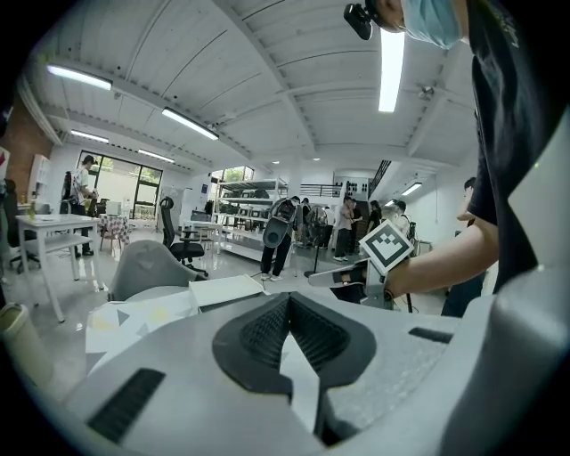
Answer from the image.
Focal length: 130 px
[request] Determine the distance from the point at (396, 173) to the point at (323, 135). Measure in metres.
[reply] 2.34 m
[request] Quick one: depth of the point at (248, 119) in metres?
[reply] 2.22 m
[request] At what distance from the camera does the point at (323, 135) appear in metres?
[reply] 2.51 m
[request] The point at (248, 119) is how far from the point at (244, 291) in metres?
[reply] 3.02 m
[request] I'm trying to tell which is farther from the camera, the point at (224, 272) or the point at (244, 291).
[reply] the point at (224, 272)
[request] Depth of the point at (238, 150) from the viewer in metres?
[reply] 3.26 m
